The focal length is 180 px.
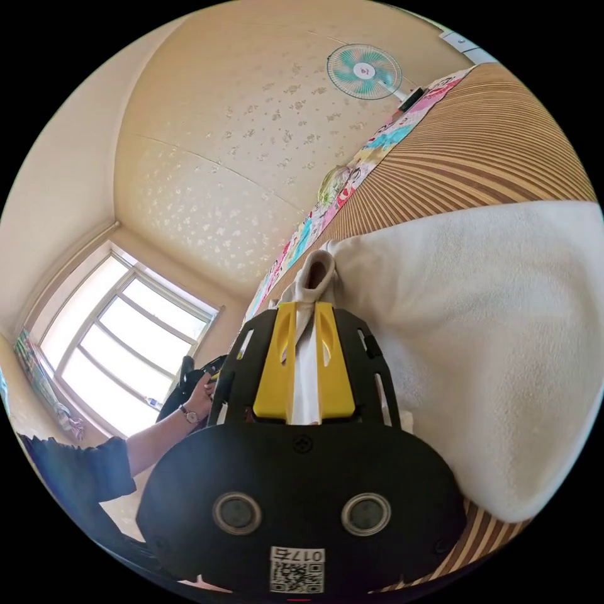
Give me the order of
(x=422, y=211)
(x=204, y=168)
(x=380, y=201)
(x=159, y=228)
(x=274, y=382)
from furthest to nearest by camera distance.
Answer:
1. (x=159, y=228)
2. (x=204, y=168)
3. (x=380, y=201)
4. (x=422, y=211)
5. (x=274, y=382)

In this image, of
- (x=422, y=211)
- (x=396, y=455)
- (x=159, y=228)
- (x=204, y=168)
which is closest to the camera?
(x=396, y=455)

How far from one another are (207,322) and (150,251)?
1237mm

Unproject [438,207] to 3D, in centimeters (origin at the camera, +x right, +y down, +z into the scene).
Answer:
(13.2, -9.7, 12.4)

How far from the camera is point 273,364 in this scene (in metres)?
0.08

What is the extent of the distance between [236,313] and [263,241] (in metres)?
0.93

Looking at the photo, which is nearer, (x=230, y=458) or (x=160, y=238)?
(x=230, y=458)

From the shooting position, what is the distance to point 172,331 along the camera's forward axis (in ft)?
5.52

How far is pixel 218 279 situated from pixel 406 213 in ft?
7.04

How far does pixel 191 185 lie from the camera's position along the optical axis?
45.96 inches

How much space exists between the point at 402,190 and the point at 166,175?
2006mm

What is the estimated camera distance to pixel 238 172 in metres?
1.07

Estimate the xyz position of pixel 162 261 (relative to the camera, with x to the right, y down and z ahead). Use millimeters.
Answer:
(-1753, -584, 1765)

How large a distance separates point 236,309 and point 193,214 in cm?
116.0

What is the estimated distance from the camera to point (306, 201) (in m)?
1.19

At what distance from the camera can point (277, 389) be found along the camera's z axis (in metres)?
0.07

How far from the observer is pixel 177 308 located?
1.87 metres

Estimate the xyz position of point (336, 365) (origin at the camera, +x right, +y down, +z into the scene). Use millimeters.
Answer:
(16, 26, 75)

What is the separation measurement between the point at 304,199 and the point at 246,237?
0.65m

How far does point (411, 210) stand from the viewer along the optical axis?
6.43 inches

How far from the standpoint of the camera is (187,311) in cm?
189.6

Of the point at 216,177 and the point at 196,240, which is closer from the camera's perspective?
the point at 216,177

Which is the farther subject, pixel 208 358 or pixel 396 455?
pixel 208 358
